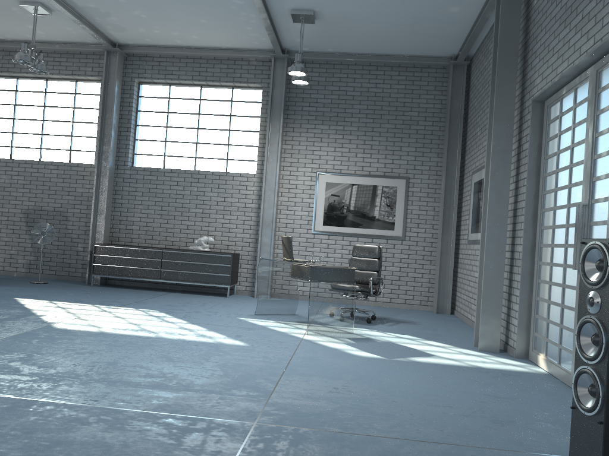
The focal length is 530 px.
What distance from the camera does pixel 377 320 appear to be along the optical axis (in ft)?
22.6

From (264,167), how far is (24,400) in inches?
233

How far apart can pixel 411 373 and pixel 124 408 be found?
221cm

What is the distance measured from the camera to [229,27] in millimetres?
7709

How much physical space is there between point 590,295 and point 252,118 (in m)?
7.83

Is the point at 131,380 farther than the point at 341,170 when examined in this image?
No

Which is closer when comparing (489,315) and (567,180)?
(567,180)

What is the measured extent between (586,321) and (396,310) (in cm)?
665

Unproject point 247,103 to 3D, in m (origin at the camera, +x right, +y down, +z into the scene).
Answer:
(-0.96, -2.12, 8.95)

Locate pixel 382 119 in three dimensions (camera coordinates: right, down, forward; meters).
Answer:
(1.26, -1.75, 8.53)

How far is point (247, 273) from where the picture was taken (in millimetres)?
8667

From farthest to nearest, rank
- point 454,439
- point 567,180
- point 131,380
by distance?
point 567,180
point 131,380
point 454,439

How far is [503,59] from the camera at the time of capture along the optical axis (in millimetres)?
5318

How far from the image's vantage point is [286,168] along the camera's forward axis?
8652mm

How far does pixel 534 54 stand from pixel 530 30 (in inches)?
14.2

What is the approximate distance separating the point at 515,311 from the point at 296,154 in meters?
4.60

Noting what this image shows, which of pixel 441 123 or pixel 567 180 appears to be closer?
pixel 567 180

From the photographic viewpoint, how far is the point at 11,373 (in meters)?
3.34

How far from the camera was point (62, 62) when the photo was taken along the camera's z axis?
9.08 metres

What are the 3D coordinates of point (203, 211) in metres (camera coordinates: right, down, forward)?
(-1.68, -0.28, 8.77)

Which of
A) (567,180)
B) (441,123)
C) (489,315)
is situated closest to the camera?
(567,180)

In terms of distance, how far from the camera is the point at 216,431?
102 inches

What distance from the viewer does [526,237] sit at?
16.6 feet
